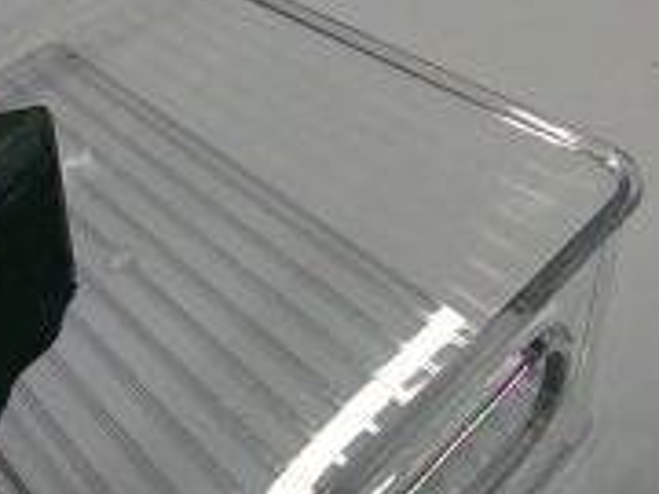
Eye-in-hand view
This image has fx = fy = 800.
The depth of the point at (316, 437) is 185mm.
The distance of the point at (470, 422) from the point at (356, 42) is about 84mm.
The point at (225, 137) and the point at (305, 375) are 100mm apart.
